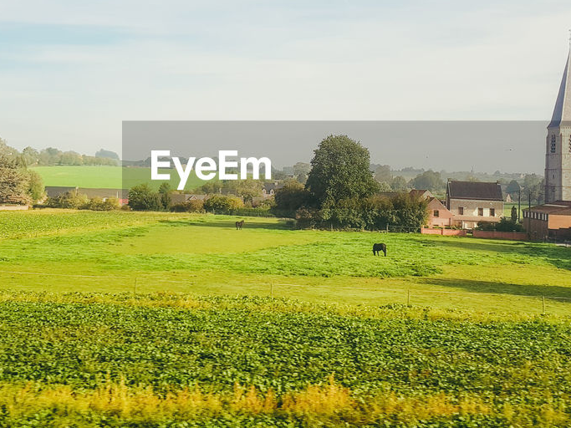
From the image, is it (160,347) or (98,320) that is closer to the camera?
(160,347)

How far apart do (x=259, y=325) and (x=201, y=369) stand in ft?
25.0

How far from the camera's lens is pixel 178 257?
176 feet

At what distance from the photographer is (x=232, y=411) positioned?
1469 centimetres

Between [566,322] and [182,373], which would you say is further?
[566,322]

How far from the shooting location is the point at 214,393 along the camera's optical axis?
16.6 m

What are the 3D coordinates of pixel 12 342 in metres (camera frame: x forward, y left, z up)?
(22.01, 8.74, -4.07)

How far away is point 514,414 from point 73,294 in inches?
932

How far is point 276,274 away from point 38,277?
15314 millimetres

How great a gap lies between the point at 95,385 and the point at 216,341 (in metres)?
6.61

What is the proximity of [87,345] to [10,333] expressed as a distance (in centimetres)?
353

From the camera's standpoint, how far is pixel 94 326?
25.2m

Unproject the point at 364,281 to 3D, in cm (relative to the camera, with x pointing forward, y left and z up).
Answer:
(4496, -520, -437)

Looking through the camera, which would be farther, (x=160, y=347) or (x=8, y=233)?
(x=8, y=233)

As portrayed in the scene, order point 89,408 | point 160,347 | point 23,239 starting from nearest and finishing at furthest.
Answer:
point 89,408 → point 160,347 → point 23,239

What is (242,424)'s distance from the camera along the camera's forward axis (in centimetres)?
1331

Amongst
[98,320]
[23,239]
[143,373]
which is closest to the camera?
[143,373]

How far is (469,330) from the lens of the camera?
27.1 m

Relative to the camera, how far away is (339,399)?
15753mm

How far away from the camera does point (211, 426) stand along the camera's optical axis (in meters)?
13.1

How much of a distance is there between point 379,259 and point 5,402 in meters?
44.2

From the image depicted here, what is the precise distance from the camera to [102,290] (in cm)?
3638

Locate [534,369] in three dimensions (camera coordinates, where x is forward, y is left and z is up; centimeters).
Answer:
(2087, -749, -464)
